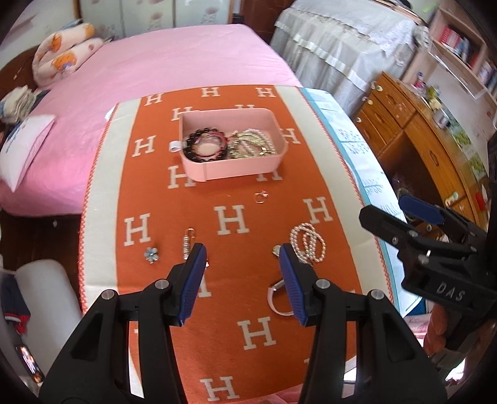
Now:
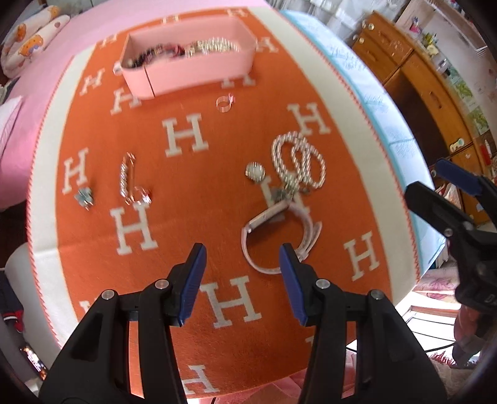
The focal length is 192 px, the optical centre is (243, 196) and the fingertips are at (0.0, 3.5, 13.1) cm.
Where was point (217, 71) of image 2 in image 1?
[255, 169]
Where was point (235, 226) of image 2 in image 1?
[265, 286]
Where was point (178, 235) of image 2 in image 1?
[227, 290]
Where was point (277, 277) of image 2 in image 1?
[290, 317]
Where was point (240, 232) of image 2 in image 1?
[267, 289]
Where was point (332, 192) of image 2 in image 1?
[329, 264]
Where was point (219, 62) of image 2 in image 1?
[257, 163]
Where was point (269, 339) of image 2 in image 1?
[281, 358]
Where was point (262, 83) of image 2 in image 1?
[287, 177]
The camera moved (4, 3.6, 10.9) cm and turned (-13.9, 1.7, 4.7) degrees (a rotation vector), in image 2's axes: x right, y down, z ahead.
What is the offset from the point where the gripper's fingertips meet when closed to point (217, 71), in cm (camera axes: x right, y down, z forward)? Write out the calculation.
In image 1: (255, 169)
Lens distortion: too large to triangulate
Estimated depth: about 22.2 cm
Right of the camera: about -3.6 cm
Down from the camera: about -17.1 cm
Offset = (right, down, depth) - fingertips = (-3.6, -17.1, 22.2) - (0.0, 3.5, 13.1) = (-3.6, -20.6, 9.1) cm
If I closed now, would that point be between the fingertips? no
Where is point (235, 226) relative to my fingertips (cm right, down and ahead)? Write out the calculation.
In image 1: (265, 286)
Lens distortion: too large to triangulate
Estimated depth: about 19.1 cm
Right of the camera = (x - centre x) * depth / focal length = (235 - 243) * 19.1 / 192 = -0.8 cm
Down from the camera = (y - centre y) * depth / focal length = (226 - 196) * 19.1 / 192 = 3.0 cm
Offset = (right, down, depth) - fingertips = (-0.8, 3.0, 19.1) - (0.0, 3.5, 13.1) = (-0.8, -0.5, 6.0) cm
If I closed now, would that point be between the fingertips? no
